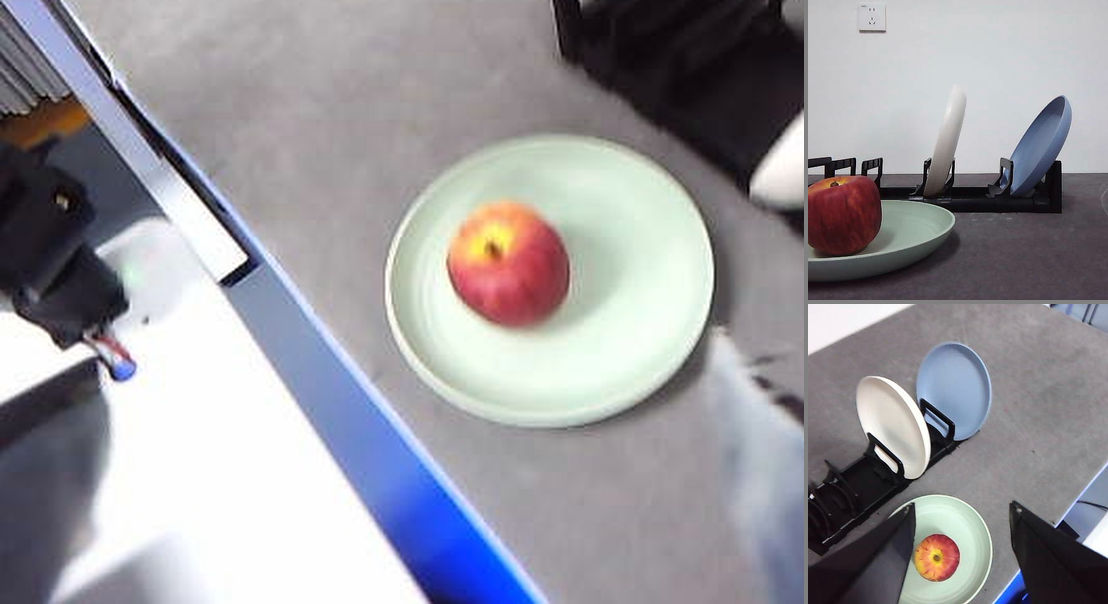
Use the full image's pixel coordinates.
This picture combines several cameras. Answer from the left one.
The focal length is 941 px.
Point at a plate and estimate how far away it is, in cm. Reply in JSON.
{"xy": [631, 246], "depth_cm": 59.7}
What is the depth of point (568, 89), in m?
0.681
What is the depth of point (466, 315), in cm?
59.2
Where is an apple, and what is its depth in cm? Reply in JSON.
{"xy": [505, 263], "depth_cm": 54.0}
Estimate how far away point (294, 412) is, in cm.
59.2
